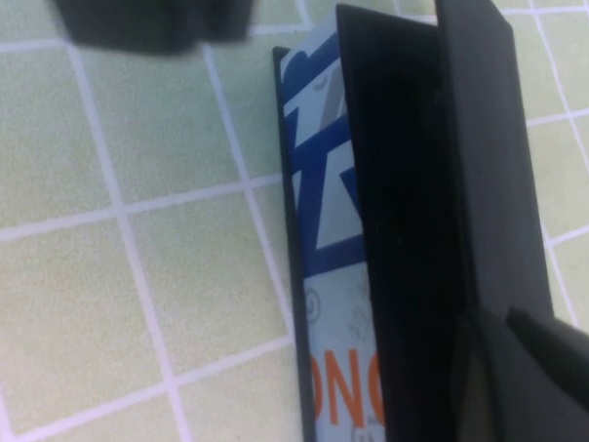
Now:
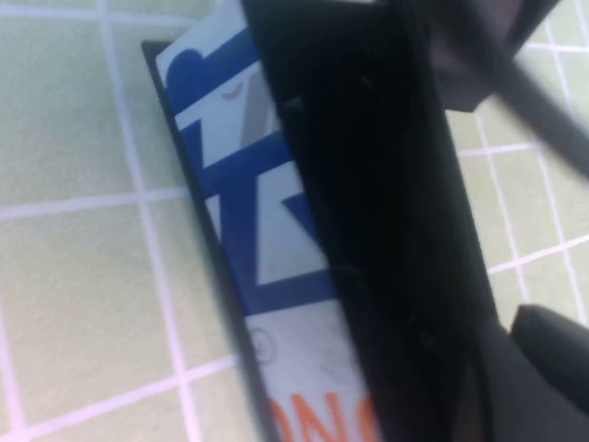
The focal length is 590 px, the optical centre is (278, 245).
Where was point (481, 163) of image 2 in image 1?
[560, 127]
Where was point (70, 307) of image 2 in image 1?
[198, 280]
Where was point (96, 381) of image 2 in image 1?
[224, 340]
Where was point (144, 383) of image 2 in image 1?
[263, 341]
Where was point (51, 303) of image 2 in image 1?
[183, 277]
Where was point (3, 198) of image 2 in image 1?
[139, 194]
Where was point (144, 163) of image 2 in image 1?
[247, 156]
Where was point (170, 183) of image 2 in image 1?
[269, 171]
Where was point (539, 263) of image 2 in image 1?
out of view
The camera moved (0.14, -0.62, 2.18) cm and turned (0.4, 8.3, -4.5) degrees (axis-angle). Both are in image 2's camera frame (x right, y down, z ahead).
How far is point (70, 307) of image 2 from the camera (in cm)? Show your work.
Same point in image 1: (198, 280)
Lens distortion: small
Corrected for the turn = (198, 280) rotated by (-0.4, -8.3, 4.5) degrees = (106, 275)
Parallax in x = 106 − 70 = 36 px
Pixels from centre = 106 − 278 = -172 px
Depth = (focal length × move right − pixels from centre × move ahead) / parallax = (590 × 0.14 − (-172) × 2.18) / 36 = (82.6 − (-374.96)) / 36 = 457.56 / 36 = 12.7 cm
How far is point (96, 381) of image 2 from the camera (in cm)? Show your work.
Same point in image 1: (224, 340)
Lens distortion: small
Corrected for the turn = (224, 340) rotated by (-0.4, -8.3, 4.5) degrees = (128, 339)
Parallax in y = 339 − 381 = -42 px
Pixels from centre = 339 − 245 = 94 px
Depth = (focal length × move down − pixels from centre × move ahead) / parallax = (590 × (-0.62) − 94 × 2.18) / (-42) = (-365.8 − 204.92) / (-42) = -570.72 / (-42) = 13.6 cm
